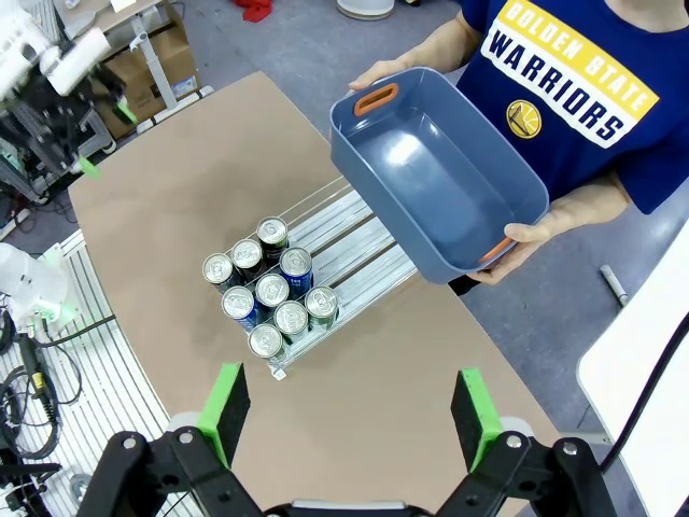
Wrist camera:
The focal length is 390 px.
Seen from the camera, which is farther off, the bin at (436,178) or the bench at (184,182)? The bench is further.
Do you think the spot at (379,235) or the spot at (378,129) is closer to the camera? That would be the spot at (378,129).
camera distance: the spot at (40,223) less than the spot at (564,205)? no
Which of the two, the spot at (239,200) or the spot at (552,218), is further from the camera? The spot at (239,200) is the more distant one.
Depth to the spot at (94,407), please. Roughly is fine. It's about 76 cm away.
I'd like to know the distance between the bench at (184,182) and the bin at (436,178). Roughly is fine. 56 cm or so.
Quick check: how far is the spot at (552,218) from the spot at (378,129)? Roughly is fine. Approximately 30 cm.
